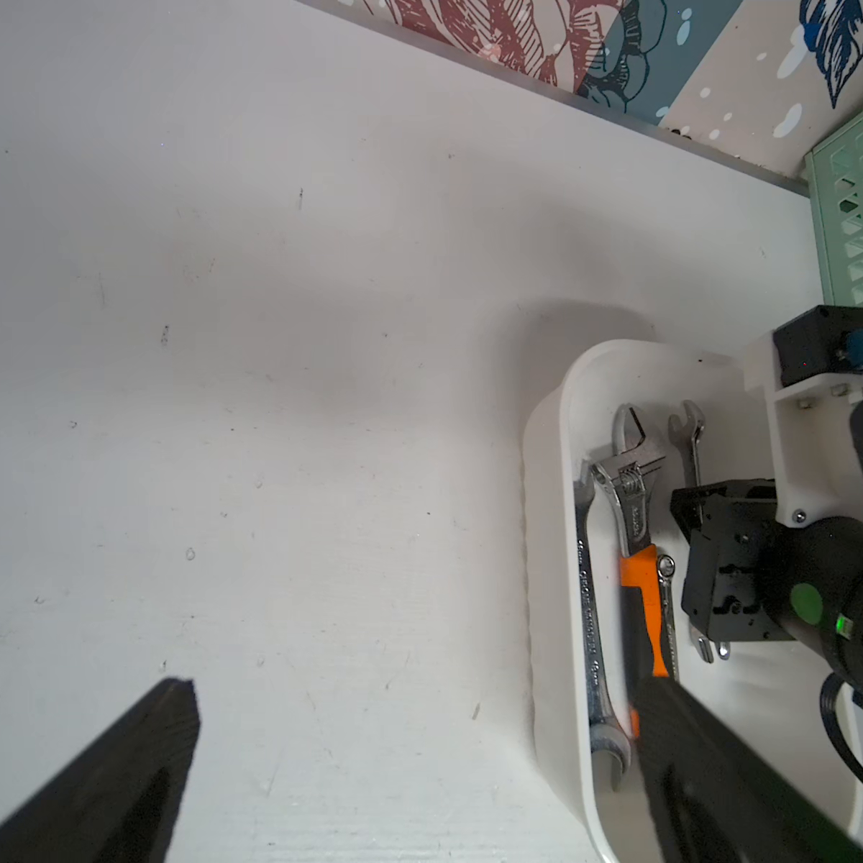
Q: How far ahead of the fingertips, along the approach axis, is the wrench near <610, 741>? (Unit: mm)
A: 107 mm
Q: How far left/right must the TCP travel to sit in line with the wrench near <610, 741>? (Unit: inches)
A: Right: 4.3 in
